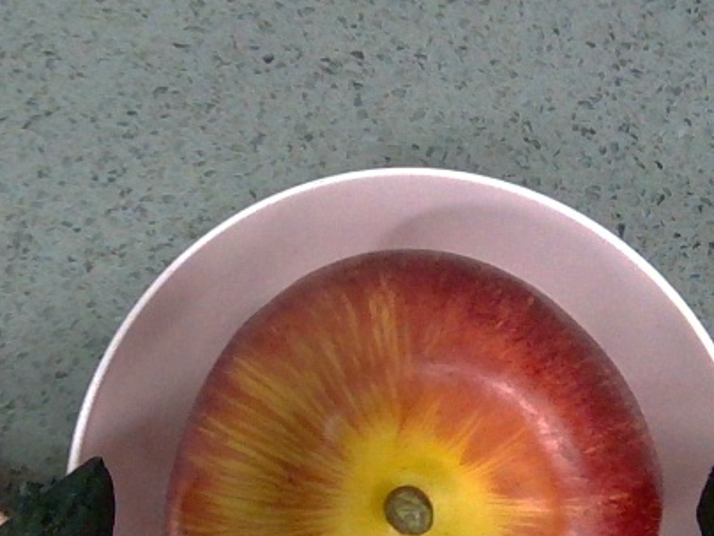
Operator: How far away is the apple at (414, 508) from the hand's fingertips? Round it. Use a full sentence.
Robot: The separation between the fingertips and the apple at (414, 508) measures 1cm.
